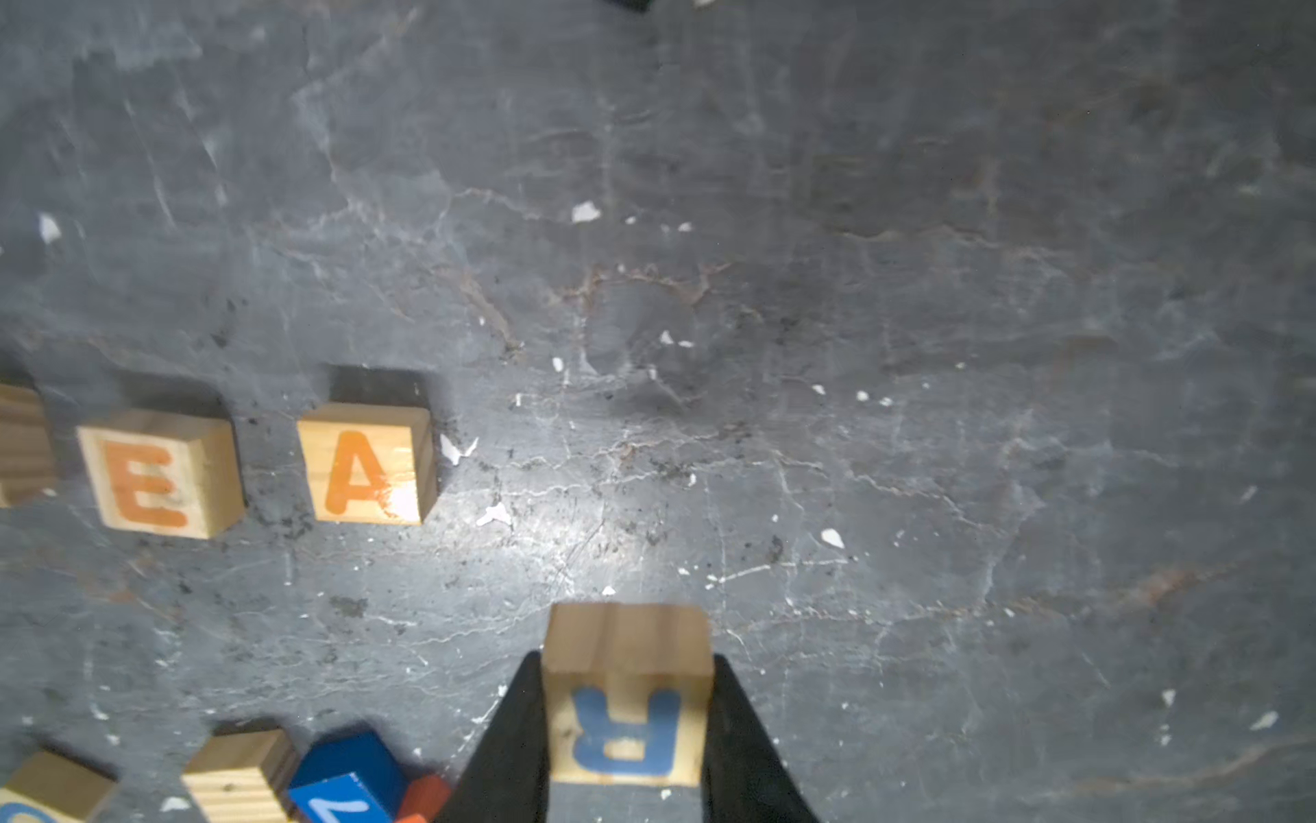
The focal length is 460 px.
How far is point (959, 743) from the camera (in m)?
0.190
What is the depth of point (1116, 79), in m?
0.110
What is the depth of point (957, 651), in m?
0.173
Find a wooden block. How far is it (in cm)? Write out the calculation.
Position in the image: (628, 658)
Edges: (544, 691), (710, 696)
Size in pixels = sqrt((710 - 544)**2 + (696 - 691)**2) = 166 px
Actual size ~ 2.9 cm
Depth = focal length * actual size / size in pixels = 460 * 2.9 / 166 = 8.0 cm
